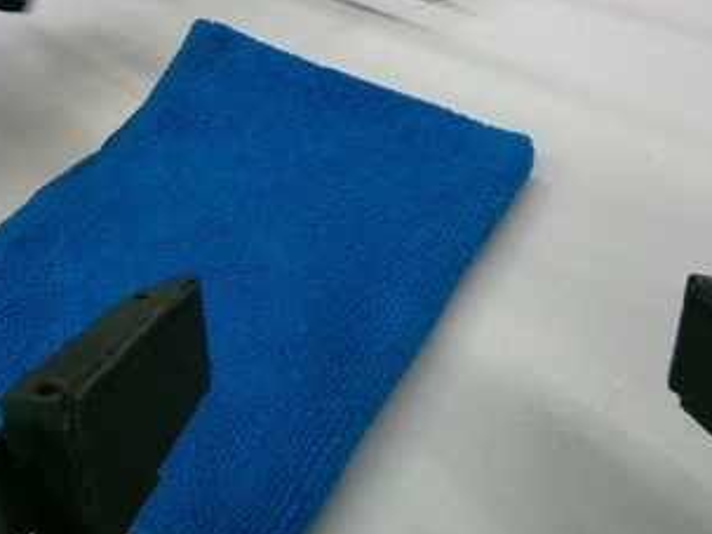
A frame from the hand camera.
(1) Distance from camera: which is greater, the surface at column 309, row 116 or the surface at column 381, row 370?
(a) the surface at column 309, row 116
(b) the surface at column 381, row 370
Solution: (a)
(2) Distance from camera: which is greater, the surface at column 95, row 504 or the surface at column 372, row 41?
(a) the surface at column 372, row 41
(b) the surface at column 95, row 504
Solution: (a)
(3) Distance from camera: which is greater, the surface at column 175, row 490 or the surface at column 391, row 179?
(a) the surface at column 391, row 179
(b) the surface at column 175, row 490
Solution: (a)
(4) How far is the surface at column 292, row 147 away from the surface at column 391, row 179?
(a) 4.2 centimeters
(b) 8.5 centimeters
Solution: (a)
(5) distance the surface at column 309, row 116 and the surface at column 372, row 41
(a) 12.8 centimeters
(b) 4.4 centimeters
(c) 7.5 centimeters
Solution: (c)
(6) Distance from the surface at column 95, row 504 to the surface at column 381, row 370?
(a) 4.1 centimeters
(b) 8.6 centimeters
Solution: (b)
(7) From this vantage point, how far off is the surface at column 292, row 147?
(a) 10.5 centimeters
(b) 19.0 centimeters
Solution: (b)
